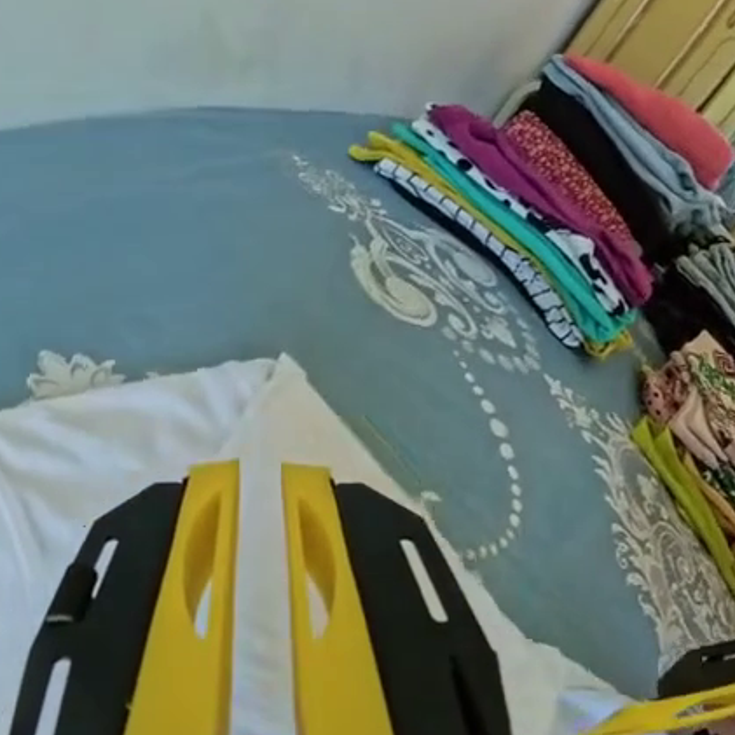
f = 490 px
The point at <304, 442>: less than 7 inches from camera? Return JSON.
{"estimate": false}
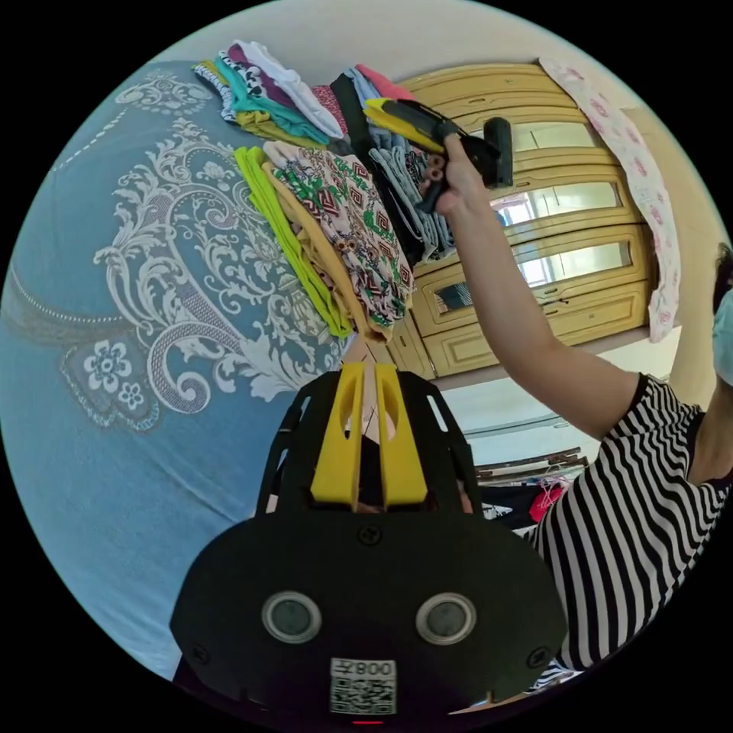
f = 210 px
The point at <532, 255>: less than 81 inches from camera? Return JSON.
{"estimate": true}
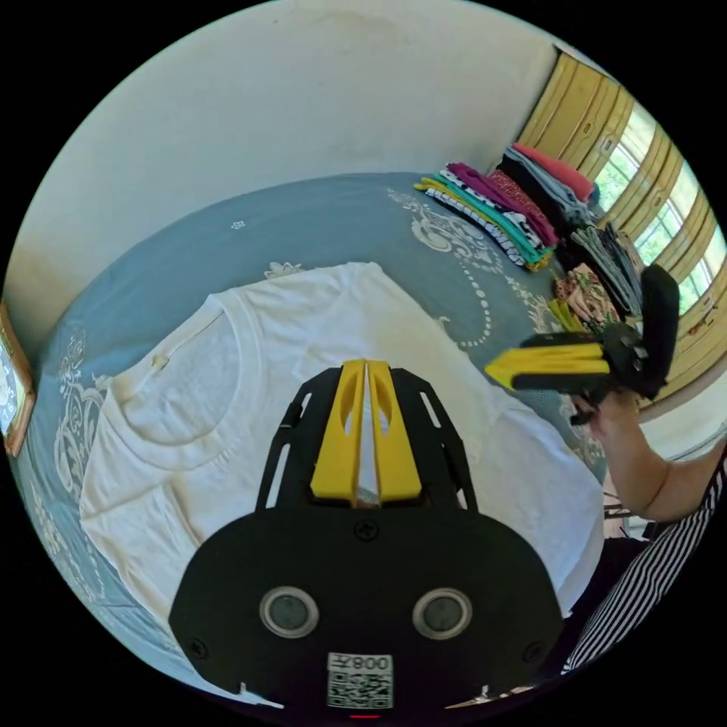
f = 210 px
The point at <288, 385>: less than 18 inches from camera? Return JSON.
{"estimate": true}
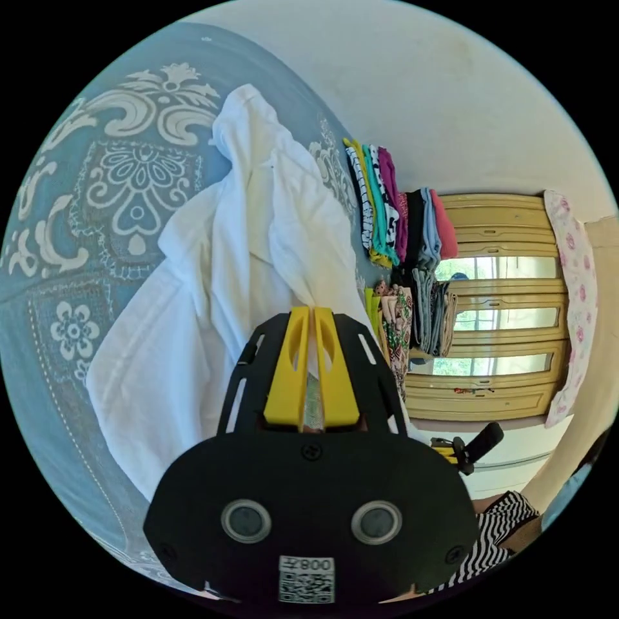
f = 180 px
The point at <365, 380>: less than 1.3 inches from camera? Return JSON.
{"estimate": false}
